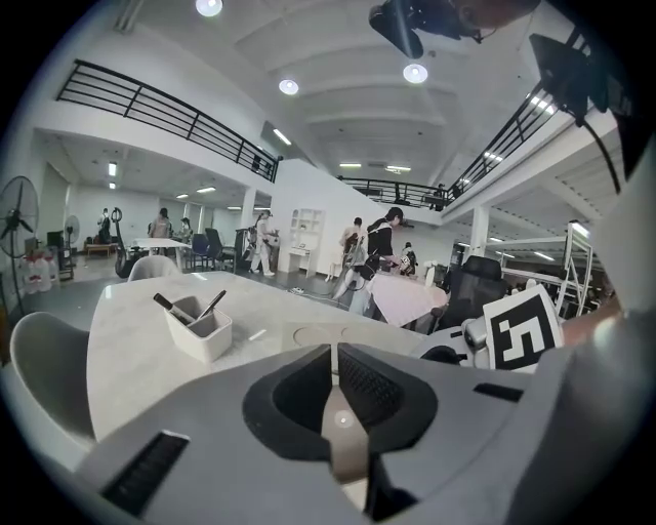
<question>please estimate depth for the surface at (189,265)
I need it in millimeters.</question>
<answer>2908 mm</answer>
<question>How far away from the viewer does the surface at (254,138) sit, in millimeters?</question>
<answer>3658 mm</answer>
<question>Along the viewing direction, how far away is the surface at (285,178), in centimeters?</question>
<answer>420.7 cm</answer>
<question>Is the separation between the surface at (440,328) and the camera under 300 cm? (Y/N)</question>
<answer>Y</answer>
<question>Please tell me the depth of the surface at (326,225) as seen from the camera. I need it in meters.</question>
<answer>3.940 m</answer>
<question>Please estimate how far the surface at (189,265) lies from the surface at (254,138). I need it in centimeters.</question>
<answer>402.4 cm</answer>
